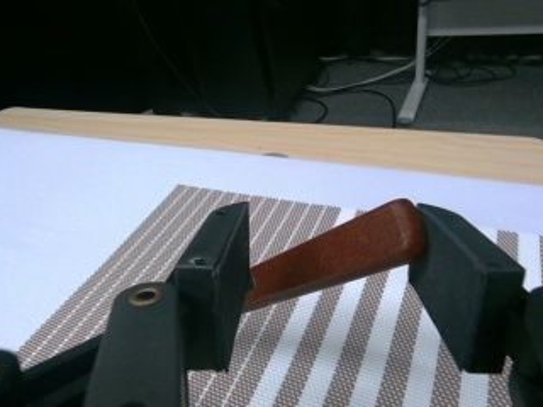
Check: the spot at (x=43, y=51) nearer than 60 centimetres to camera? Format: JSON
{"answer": false}

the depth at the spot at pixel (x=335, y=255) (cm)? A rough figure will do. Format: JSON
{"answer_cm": 11}

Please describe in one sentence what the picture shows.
A dark gripper is positioned around a smooth, reddish-brown handle-like object above a striped mat on a table with a white covering, with cables visible on the floor behind.

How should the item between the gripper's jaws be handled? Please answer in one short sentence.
It should be held firmly but gently, with care taken in case the hidden end is sharp.

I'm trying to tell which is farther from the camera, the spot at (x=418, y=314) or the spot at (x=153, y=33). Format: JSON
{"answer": "spot at (x=153, y=33)"}

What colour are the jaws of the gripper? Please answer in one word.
Black

